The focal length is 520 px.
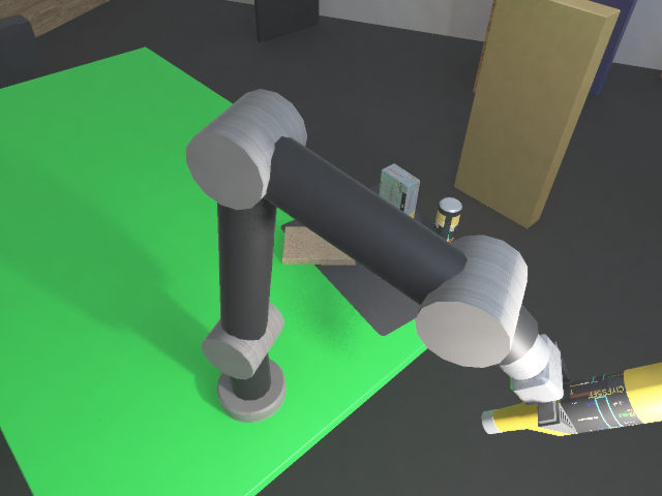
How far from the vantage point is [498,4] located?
6.712 feet

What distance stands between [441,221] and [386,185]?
154 millimetres

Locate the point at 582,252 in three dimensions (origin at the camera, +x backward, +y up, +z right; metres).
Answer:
(-2.342, -0.021, 1.127)

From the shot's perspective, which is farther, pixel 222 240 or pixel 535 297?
pixel 535 297

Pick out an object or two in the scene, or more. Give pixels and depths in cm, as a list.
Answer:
- bottle [593,403]: 60.3 cm
- can [448,218]: 120.8 cm
- box [310,249]: 125.4 cm

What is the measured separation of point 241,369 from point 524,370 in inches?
17.58

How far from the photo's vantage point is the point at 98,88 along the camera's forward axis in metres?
1.857

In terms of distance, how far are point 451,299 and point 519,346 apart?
109 millimetres

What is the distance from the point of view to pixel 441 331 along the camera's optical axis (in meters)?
0.536

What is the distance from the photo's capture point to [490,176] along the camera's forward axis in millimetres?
2461

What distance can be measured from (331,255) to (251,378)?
0.422 m

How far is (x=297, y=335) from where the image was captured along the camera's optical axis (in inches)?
43.17

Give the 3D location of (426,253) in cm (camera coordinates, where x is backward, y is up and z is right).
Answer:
(-53.6, -0.6, 9.8)

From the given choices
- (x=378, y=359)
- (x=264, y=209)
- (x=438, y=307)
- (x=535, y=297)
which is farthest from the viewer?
(x=535, y=297)

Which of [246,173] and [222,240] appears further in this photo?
[222,240]

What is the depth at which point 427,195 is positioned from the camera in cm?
261.7

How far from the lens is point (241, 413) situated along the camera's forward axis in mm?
930

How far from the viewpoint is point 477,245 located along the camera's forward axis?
557 mm
